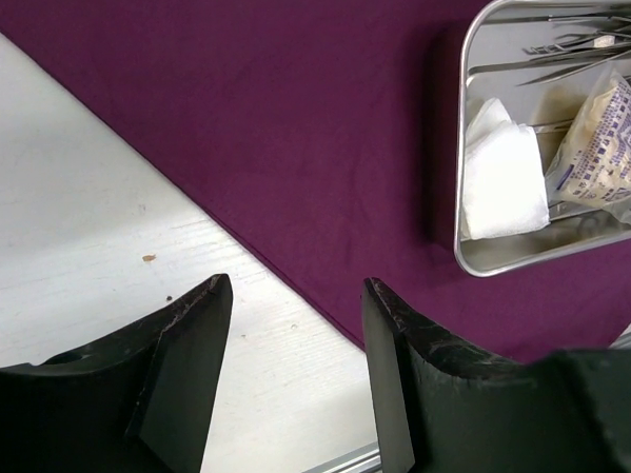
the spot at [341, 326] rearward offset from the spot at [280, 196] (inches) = 1.7
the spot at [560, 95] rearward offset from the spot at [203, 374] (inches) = 7.2
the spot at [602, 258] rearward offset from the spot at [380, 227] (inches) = 3.4
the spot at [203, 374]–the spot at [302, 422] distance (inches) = 8.7
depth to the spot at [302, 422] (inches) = 12.1
